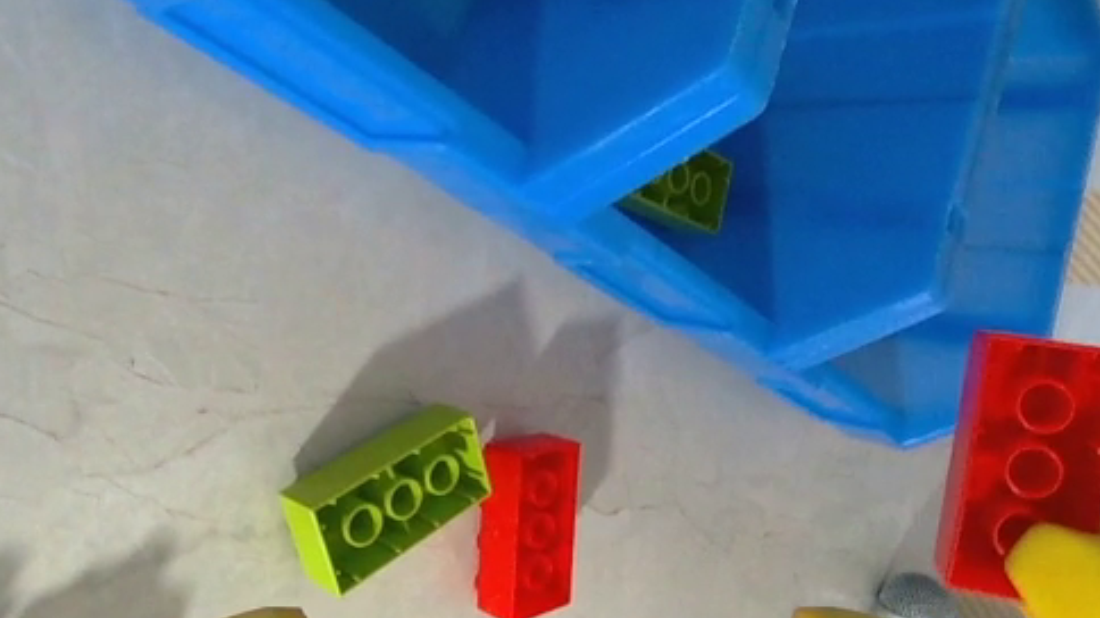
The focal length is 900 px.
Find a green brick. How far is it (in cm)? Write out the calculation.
Location: (389, 491)
Edge pixels: (299, 548), (479, 447)
Span in pixels = √((479 - 299)² + (548 - 447)²) = 206 px
Physical span ≈ 6.7 cm
Distance from the camera = focal length × physical span / span in pixels = 900 × 6.7 / 206 = 29.3 cm
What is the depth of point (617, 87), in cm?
23.9
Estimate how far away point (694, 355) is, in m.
0.421
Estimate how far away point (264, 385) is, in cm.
26.4
